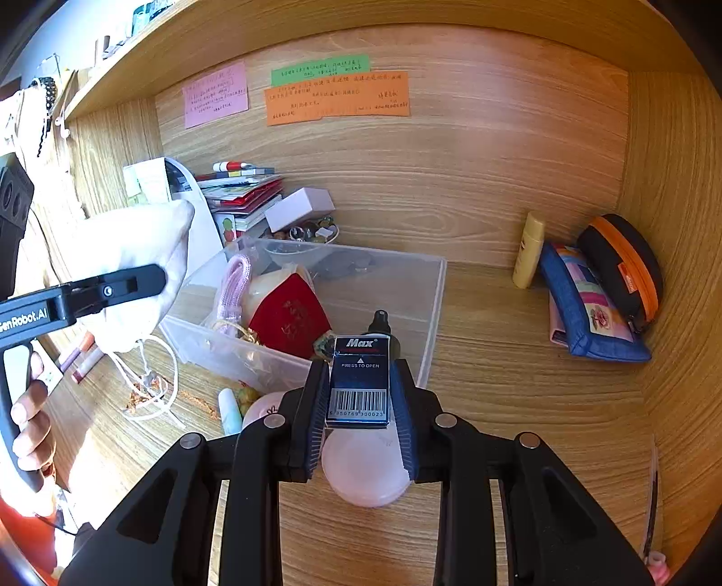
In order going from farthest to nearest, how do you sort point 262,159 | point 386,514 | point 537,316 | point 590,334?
point 262,159, point 537,316, point 590,334, point 386,514

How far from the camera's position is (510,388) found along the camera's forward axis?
0.730ft

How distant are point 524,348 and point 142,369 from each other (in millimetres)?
443

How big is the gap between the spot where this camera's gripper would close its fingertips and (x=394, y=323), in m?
0.181

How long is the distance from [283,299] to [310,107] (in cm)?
27.5

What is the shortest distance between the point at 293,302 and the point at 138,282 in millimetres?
144

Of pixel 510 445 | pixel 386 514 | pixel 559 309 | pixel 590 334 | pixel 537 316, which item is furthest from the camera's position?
pixel 537 316

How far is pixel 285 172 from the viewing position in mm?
386

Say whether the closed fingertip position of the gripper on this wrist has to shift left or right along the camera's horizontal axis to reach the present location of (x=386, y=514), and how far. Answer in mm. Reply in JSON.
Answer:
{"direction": "right", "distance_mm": 19}

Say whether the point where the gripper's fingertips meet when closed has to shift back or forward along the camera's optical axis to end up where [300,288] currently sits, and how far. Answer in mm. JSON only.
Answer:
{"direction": "forward", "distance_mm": 129}

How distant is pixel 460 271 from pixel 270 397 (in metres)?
0.307

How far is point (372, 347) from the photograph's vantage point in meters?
0.134

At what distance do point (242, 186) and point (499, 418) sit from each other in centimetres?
39.0

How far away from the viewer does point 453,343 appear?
0.905 feet

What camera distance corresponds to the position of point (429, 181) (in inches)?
13.46

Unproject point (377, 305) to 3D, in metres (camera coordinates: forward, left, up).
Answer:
(0.326, -0.024, -0.008)

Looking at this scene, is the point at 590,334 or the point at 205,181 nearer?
the point at 590,334

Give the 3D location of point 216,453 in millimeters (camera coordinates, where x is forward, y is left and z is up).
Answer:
(67, 43, -47)

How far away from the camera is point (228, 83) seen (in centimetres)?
30.2

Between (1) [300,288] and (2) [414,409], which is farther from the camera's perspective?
(1) [300,288]

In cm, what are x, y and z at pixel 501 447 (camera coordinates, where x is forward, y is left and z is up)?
(6.8, -4.4, -4.5)

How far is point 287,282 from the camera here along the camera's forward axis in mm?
253

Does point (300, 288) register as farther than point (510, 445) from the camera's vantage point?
Yes

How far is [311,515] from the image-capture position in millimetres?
150

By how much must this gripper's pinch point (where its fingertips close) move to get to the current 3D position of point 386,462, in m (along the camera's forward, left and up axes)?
(0.025, -0.017, -0.067)

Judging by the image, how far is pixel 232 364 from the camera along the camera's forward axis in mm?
221

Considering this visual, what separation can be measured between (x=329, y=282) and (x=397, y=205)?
148mm
